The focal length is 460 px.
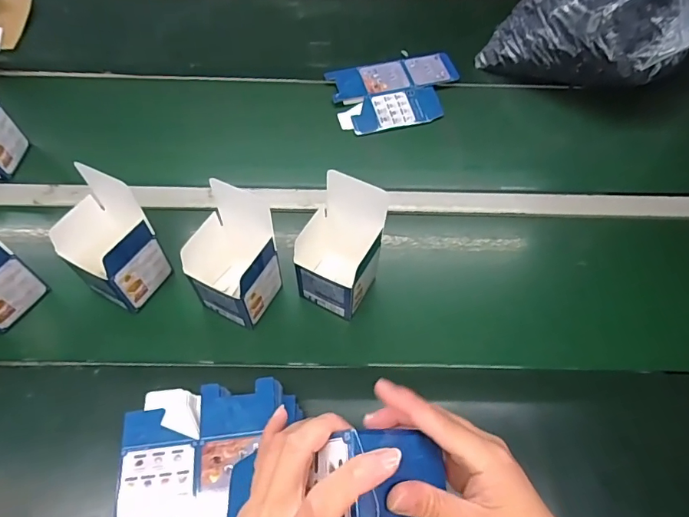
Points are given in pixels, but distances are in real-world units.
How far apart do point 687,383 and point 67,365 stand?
78.7 centimetres

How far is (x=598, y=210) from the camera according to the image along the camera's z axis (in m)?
0.68

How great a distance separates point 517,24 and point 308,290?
1.984ft

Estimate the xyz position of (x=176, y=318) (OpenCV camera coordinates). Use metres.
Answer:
(-0.225, 0.081, 0.613)

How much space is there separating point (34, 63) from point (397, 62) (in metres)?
0.65

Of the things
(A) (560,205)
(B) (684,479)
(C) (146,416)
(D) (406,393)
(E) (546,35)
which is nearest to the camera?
(D) (406,393)

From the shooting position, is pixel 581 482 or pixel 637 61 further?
pixel 637 61

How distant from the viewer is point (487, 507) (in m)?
0.26

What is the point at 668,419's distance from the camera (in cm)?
57.0

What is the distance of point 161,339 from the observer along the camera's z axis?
23.68 inches

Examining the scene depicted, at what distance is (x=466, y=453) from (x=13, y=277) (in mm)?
569

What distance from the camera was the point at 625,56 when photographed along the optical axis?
719mm

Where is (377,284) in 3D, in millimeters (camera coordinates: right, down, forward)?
(47, 36, 644)

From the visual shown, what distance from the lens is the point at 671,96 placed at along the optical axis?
0.82 m

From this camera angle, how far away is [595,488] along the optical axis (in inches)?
20.74

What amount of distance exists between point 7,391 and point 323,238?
0.43 metres

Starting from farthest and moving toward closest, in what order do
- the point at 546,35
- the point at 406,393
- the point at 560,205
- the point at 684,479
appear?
the point at 546,35 > the point at 560,205 > the point at 684,479 > the point at 406,393

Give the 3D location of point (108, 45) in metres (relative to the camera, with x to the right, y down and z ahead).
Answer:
(-0.434, -0.391, 0.838)

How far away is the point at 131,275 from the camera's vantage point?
574 millimetres

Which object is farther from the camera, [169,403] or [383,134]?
[383,134]

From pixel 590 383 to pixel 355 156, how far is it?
472mm

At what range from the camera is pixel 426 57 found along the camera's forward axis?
83.9cm

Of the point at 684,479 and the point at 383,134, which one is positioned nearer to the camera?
the point at 684,479
